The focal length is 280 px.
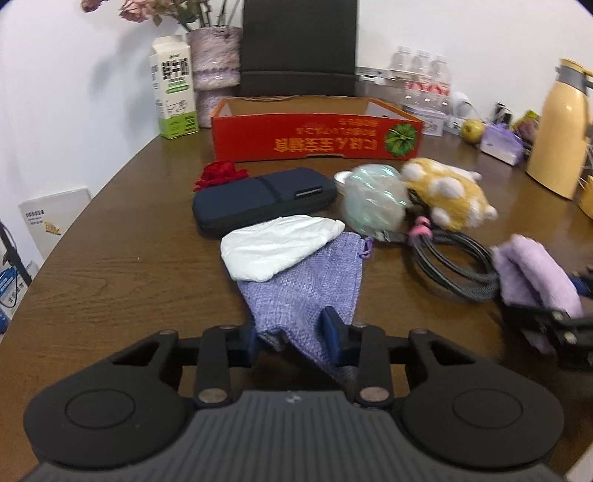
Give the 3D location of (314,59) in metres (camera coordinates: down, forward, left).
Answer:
(-0.405, 0.499, -0.042)

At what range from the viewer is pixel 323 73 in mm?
517

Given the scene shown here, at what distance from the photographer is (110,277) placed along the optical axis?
198 millimetres

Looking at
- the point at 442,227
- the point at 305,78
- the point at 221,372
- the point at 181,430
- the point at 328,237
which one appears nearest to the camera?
the point at 181,430

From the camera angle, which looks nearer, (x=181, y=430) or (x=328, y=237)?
(x=181, y=430)

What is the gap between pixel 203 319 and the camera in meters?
0.17

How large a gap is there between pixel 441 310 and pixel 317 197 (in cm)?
15.1

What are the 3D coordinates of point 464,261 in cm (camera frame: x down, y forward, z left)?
(1.3, 21.9, -15.5)

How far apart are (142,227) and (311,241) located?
0.605 ft

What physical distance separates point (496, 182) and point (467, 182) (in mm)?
272

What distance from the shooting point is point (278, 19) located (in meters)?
0.44

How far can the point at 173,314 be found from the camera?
6.84 inches

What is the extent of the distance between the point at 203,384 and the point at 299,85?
610 mm

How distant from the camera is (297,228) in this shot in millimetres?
197

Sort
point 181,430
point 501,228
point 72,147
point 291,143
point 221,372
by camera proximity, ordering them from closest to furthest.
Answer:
point 181,430 < point 221,372 < point 501,228 < point 291,143 < point 72,147

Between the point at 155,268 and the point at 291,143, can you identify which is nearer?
the point at 155,268

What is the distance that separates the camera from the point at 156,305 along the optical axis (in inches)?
7.06

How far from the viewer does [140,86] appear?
0.57 meters

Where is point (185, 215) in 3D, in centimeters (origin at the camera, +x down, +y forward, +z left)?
(-3.3, 27.3, 11.3)

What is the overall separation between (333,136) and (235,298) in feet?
0.95

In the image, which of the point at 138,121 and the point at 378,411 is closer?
the point at 378,411

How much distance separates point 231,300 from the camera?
0.611ft

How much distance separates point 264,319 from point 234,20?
0.66 m
